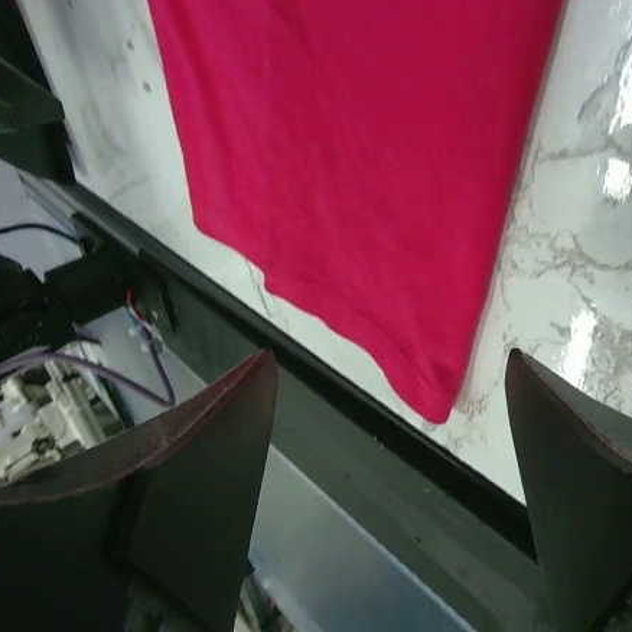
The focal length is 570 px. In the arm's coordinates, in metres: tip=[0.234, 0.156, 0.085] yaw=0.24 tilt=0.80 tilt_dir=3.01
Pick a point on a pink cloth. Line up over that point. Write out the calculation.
Pink cloth: pixel (352, 80)
Where the gripper would land: (543, 255)
Error right in the picture: about -0.087 m
Error up in the picture: about 0.045 m
Picture right, in the arm's axes = (cos(yaw), sin(yaw)) = (cos(0.24), sin(0.24)) = (0.971, 0.238)
Picture up, in the arm's axes = (-sin(yaw), cos(yaw)) = (-0.238, 0.971)
Move = error right * picture right + error up * picture up = -0.087 * (0.971, 0.238) + 0.045 * (-0.238, 0.971) = (-0.095, 0.023) m
Target = tip + move = (0.234, 0.156) + (-0.095, 0.023) = (0.139, 0.179) m
Length of the move = sqrt((-0.095)^2 + 0.023^2) = 0.098 m
Lined up already (within 0.02 m)? 0.098 >= 0.02, so no
